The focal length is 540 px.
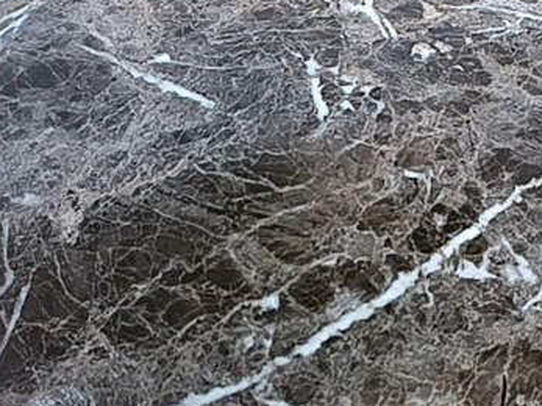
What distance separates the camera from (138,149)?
25.0 centimetres

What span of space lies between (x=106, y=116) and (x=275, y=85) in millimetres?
86

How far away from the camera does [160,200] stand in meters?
0.240

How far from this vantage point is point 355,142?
261 mm

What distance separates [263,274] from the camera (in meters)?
0.229

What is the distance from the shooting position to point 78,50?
0.272 metres

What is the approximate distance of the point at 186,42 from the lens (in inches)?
10.96

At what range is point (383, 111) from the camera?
270 millimetres

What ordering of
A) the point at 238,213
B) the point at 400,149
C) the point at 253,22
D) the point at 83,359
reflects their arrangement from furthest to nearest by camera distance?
the point at 253,22 → the point at 400,149 → the point at 238,213 → the point at 83,359

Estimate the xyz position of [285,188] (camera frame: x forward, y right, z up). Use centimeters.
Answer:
(24.7, 0.6, 0.7)

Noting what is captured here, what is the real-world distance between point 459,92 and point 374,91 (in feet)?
0.165

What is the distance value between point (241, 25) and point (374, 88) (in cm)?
8.1

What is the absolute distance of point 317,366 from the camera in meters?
0.215

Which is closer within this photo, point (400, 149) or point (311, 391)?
point (311, 391)

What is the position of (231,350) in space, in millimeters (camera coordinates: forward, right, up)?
(215, -17, -60)

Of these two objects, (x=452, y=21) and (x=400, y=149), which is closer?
(x=400, y=149)

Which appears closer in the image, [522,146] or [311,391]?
[311,391]

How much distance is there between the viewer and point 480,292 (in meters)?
0.233

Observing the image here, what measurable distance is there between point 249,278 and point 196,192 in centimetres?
4.7

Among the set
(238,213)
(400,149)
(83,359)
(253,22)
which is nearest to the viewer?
(83,359)

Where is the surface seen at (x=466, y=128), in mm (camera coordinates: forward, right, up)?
(270, 103, 41)

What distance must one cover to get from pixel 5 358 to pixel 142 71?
155 millimetres
